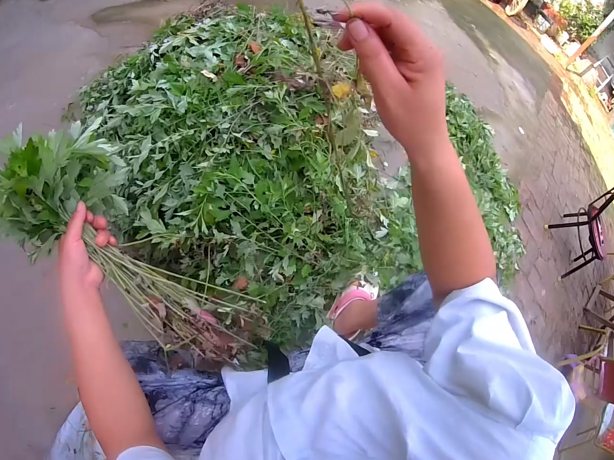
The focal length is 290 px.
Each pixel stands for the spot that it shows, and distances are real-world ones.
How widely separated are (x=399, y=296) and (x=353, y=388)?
41.7 centimetres

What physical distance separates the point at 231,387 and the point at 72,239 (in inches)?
12.44

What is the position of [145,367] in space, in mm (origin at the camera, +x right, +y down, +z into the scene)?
(-235, 214, 354)

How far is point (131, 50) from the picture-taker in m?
0.882

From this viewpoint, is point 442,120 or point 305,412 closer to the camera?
point 442,120

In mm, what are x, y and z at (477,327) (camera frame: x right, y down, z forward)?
(162, 94, 230)

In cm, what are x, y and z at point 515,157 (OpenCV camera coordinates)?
(116.4, -36.8, 127.5)

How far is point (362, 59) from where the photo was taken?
0.170 metres

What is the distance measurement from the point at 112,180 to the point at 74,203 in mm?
91

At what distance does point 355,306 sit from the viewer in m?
0.755

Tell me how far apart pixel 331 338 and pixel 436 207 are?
0.882 feet

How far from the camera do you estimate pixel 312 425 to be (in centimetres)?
22.5

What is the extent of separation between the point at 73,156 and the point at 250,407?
372 millimetres

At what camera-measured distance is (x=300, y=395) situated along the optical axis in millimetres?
265

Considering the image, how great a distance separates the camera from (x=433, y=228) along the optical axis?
269mm

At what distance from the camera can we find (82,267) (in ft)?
0.897

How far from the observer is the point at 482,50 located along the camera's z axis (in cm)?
163.5

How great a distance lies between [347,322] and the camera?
766mm

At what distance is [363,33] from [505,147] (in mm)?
1575
